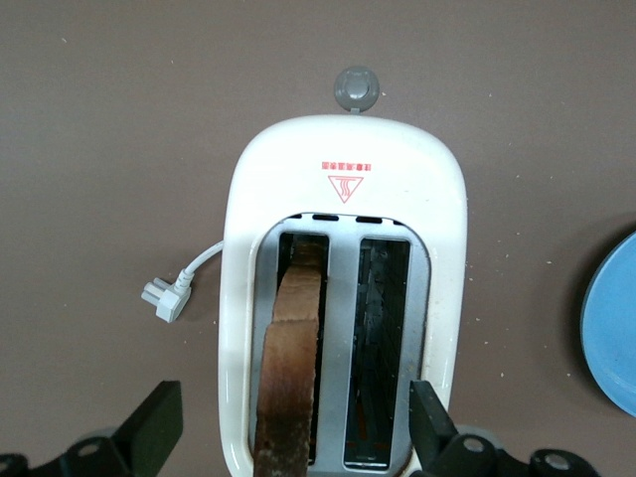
Looking down the gripper's axis, the fingertips are behind the blue plate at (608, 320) by 19 cm.
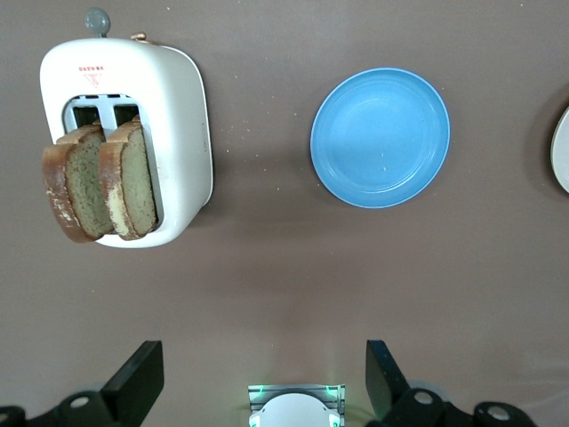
Looking down the gripper's axis, the fingertips are behind the slice at (69, 162) by 15 cm.
